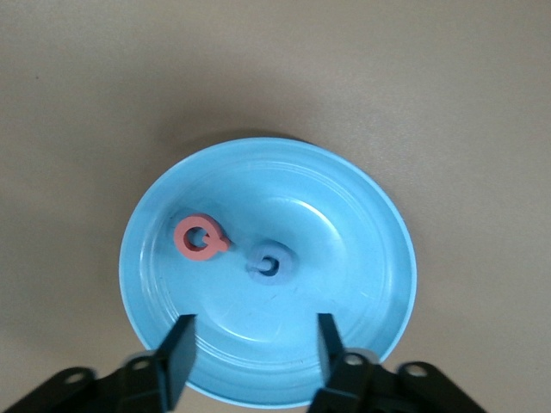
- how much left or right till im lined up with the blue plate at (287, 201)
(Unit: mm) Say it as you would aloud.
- Eighteen millimetres to the right.
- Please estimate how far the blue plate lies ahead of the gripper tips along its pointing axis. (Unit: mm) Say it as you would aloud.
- Sixty-eight millimetres.
